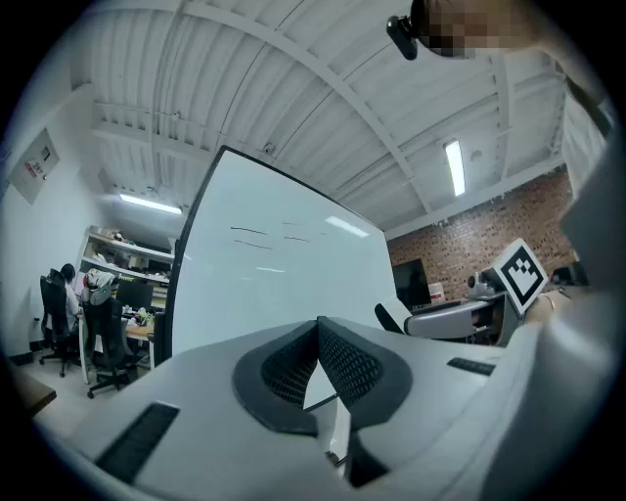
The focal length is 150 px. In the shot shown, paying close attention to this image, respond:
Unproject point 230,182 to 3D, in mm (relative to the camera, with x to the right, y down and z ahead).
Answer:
(-233, -188, 361)

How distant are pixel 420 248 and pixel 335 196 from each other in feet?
5.57

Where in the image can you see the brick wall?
(470,230)

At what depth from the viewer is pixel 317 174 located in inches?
66.97

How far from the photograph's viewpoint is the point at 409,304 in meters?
1.64

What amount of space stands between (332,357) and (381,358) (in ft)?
0.13

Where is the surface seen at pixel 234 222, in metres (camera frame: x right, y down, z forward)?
(-0.200, -0.068, 0.342)

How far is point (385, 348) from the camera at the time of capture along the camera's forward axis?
5.7 cm

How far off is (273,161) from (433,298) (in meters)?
2.69

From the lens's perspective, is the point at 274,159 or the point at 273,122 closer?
the point at 273,122

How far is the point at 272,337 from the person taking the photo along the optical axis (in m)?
0.07

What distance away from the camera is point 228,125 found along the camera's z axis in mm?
1029

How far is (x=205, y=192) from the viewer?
0.31 metres

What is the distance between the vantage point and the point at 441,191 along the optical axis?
1.63 metres

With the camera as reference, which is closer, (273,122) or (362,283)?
(362,283)

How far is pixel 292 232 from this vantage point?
0.46 m

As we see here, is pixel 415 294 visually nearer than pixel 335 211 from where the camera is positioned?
No

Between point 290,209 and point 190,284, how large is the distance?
35.5cm
